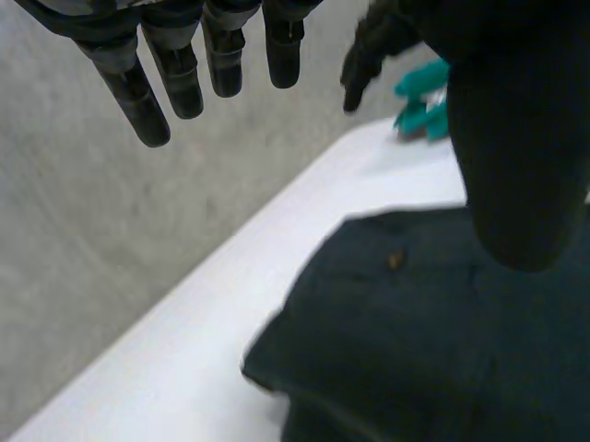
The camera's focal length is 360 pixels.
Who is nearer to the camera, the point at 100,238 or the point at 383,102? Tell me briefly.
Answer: It looks like the point at 100,238 is nearer.
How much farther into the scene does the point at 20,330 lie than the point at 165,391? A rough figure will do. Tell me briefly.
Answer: Close to 9 centimetres.
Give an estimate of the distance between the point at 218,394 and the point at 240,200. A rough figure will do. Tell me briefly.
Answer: They're about 43 centimetres apart.
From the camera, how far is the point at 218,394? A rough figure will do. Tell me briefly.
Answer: Somewhere near 36 centimetres.
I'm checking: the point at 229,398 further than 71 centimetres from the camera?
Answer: No
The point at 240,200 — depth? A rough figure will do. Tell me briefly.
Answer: Roughly 73 centimetres from the viewpoint.
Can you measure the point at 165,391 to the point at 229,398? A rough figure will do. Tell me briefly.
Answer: Just about 11 centimetres.
